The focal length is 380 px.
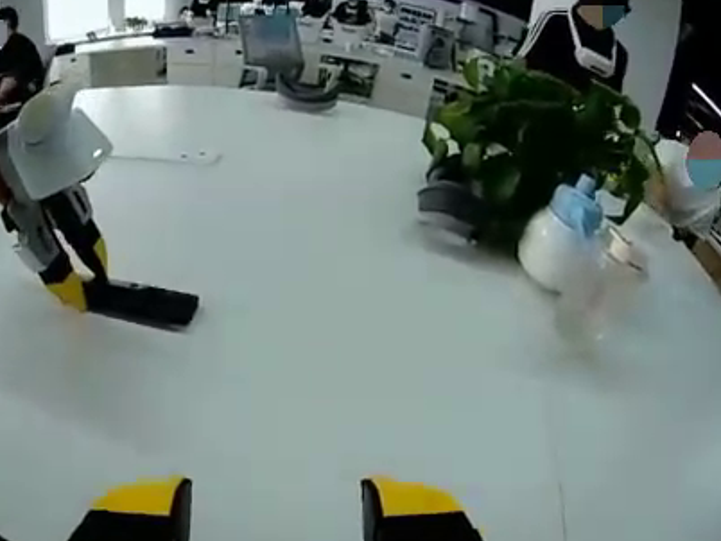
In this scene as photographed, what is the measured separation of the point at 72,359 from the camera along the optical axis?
24.8 cm

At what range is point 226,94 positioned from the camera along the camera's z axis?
0.99 metres

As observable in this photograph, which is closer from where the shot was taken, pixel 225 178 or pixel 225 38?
pixel 225 178

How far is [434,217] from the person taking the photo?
0.50 m

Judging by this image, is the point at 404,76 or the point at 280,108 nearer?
the point at 280,108

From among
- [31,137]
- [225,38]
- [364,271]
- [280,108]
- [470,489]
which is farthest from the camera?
[225,38]

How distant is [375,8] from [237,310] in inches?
214.33

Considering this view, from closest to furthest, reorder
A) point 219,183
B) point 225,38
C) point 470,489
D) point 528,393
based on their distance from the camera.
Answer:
1. point 470,489
2. point 528,393
3. point 219,183
4. point 225,38

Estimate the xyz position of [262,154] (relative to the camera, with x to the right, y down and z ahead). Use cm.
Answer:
(-16.6, -21.0, 64.1)

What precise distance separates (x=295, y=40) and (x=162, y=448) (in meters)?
2.60

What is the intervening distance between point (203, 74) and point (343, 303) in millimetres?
2767

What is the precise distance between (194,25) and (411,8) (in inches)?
113.33

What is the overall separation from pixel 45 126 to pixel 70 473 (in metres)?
0.24

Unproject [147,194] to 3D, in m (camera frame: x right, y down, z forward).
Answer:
(-0.296, -0.117, 0.473)

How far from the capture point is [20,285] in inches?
11.43

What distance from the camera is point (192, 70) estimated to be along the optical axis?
2.40 m

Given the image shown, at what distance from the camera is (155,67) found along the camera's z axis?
246.2cm

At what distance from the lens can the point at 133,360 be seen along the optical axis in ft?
0.88

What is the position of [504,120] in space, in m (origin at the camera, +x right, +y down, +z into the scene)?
(0.209, -0.209, 0.476)

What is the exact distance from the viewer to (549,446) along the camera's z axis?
0.30m

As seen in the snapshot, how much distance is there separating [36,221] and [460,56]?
3588 millimetres

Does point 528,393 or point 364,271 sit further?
point 364,271

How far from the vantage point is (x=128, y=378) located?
253 millimetres
